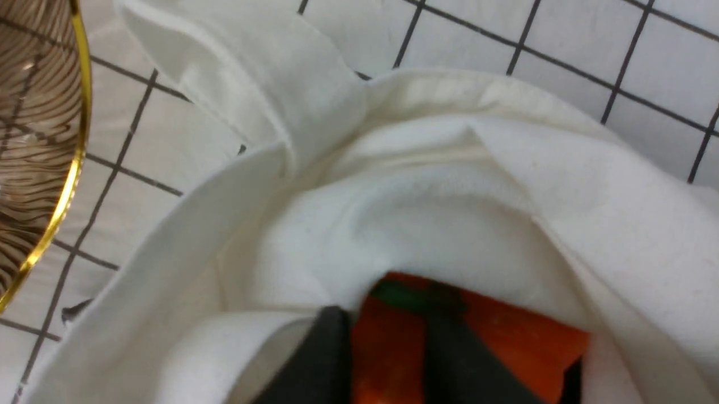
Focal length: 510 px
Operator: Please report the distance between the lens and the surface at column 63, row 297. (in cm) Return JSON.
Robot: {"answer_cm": 21.2}
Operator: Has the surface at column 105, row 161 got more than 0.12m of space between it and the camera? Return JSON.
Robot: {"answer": true}
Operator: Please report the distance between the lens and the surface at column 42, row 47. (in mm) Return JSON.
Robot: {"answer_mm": 206}
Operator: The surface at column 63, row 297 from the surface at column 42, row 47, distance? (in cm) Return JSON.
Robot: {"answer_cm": 10.1}
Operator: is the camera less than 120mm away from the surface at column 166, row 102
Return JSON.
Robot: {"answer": false}
